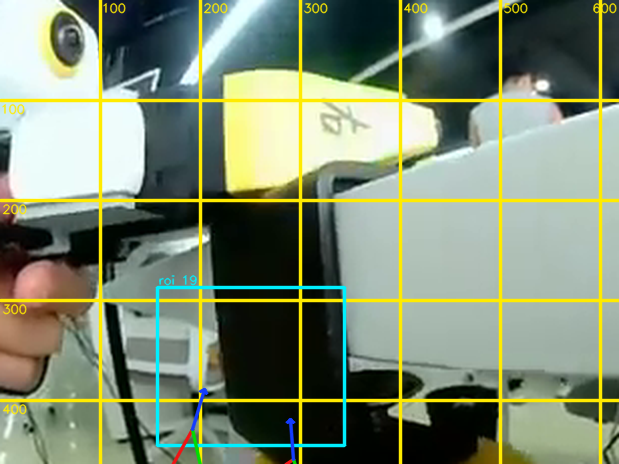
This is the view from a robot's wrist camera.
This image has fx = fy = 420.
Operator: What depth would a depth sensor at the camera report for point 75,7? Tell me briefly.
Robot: By my estimate, point 75,7 is 82.9cm from the camera.
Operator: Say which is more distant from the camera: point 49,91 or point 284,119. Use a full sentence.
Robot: Seen from the camera, of point 49,91 and point 284,119 the further one is point 49,91.
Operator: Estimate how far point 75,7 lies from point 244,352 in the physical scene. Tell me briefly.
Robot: The straight-line distance between point 244,352 and point 75,7 is 110.8cm.
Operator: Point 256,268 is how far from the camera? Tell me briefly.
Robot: Point 256,268 is at a depth of 7.8cm.
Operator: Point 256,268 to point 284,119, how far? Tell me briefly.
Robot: From point 256,268 to point 284,119 it is 2.9cm.
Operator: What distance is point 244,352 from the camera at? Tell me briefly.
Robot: The distance between the lens and point 244,352 is 8.5cm.
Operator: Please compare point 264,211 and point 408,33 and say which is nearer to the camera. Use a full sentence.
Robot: Comparing point 264,211 with point 408,33, the nearer to the camera is point 264,211.
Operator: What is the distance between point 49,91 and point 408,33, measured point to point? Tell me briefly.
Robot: Point 408,33 lies at a distance from point 49,91 of about 405.7cm.
